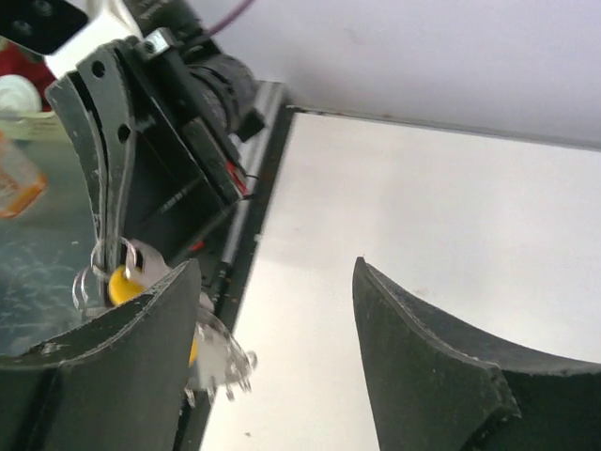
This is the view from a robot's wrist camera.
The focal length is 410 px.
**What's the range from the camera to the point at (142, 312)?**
~93 mm.

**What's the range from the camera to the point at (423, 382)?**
~80 mm.

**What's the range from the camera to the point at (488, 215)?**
~620 mm.

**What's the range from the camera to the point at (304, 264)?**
~590 mm.

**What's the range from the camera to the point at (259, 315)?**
~557 mm.

